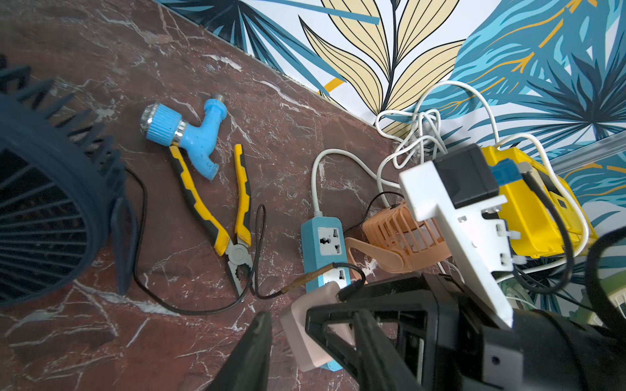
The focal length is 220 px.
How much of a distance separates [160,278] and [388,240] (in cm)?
24.4

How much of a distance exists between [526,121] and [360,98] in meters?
0.41

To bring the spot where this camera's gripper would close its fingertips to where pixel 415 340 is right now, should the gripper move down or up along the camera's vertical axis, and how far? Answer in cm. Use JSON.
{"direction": "down", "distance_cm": 2.2}

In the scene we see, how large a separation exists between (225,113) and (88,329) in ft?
0.77

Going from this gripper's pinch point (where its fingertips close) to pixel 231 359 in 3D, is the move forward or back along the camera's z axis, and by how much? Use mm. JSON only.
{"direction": "back", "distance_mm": 29}

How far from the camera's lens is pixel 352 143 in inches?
17.16

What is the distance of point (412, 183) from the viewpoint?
5.18 inches

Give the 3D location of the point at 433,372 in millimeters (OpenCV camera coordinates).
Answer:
(59, 81, 106)

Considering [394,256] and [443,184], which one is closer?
[443,184]

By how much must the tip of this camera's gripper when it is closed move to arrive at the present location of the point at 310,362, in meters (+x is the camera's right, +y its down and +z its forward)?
(-0.001, 0.056, 0.053)

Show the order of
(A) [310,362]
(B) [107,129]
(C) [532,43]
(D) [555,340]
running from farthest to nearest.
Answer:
(C) [532,43]
(B) [107,129]
(A) [310,362]
(D) [555,340]

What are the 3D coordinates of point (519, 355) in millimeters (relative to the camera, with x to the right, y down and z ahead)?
(82, 59, 86)

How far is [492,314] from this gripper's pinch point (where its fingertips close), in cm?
8.8

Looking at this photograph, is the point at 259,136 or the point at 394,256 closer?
the point at 394,256

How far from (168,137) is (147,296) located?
0.474 feet

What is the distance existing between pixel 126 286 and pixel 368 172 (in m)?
0.38

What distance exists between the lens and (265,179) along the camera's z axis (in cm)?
30.2

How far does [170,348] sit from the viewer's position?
0.19m

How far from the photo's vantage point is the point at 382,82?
447 mm

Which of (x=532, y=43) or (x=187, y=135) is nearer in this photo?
(x=187, y=135)

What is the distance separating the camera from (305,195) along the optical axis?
0.33 m

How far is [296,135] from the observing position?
1.193 feet

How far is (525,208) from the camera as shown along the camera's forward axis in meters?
0.33

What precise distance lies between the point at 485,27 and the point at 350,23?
22.6cm

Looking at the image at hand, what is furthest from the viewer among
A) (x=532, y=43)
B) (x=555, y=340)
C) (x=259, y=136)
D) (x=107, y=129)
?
(x=532, y=43)

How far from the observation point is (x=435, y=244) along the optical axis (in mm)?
237

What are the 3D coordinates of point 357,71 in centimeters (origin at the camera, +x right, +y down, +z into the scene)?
(8.9, -22.5, 42.5)
